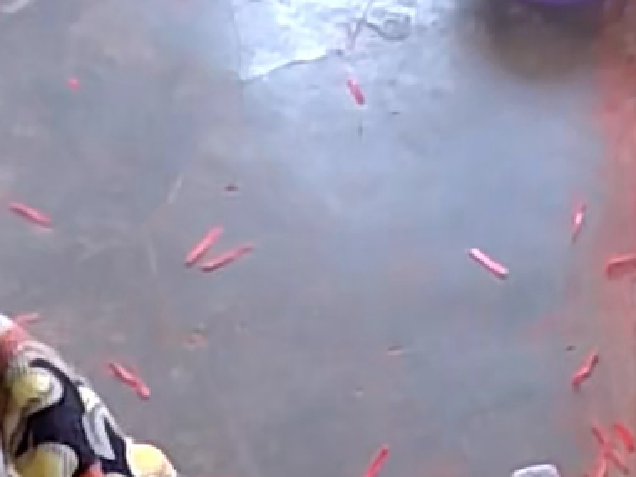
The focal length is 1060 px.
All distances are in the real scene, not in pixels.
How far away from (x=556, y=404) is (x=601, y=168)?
0.353 metres

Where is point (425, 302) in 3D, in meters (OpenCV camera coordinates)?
(0.112, 0.066, 1.095)

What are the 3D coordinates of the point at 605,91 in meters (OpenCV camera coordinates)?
(0.370, -0.191, 1.343)

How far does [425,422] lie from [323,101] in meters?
0.490

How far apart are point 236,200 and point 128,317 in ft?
0.661

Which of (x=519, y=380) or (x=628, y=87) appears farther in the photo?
(x=628, y=87)

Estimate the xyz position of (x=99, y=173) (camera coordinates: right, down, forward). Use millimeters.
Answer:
(-251, -75, 1268)

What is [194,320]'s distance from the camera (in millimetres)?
1085

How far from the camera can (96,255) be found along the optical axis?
3.811ft

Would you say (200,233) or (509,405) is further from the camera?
(200,233)

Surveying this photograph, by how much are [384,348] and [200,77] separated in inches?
19.09

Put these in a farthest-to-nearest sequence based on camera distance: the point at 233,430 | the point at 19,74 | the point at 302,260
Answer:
the point at 19,74 > the point at 302,260 > the point at 233,430

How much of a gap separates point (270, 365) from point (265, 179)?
0.895 ft

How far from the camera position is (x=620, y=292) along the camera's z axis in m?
1.097

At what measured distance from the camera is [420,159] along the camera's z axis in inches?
49.45

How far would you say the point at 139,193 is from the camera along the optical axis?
1232 mm

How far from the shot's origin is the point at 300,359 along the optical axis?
3.449 ft

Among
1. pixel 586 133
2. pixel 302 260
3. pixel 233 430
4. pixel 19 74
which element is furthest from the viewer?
pixel 19 74

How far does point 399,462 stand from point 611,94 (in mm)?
624

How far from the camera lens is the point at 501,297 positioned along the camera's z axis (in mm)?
1104

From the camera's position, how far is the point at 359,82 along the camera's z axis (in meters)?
1.346

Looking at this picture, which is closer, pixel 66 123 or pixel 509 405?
pixel 509 405

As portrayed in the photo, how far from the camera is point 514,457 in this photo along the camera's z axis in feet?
3.155
